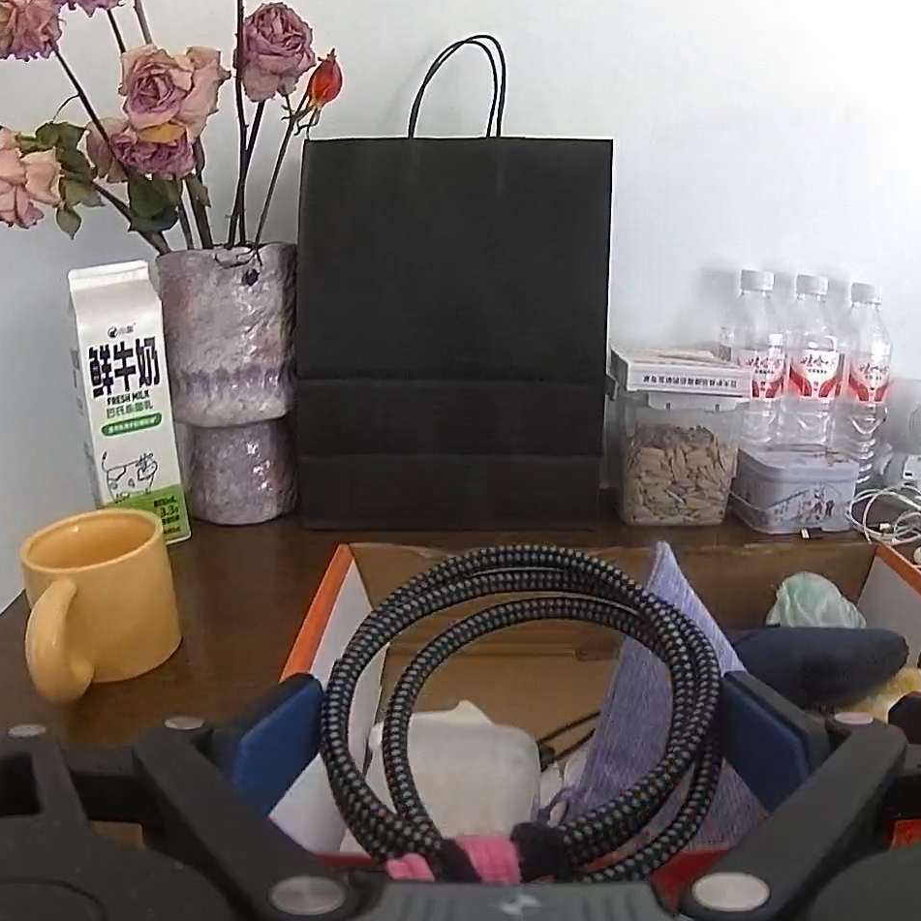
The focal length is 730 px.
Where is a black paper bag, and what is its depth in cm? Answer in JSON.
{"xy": [453, 263], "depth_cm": 54.8}
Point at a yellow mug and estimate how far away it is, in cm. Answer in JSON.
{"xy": [98, 569], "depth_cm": 34.4}
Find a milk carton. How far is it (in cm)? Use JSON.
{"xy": [119, 355], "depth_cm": 48.6}
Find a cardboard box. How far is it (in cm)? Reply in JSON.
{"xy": [544, 674], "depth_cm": 40.3}
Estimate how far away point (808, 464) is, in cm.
60.9
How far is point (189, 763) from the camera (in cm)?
8.2
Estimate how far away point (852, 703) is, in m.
0.28
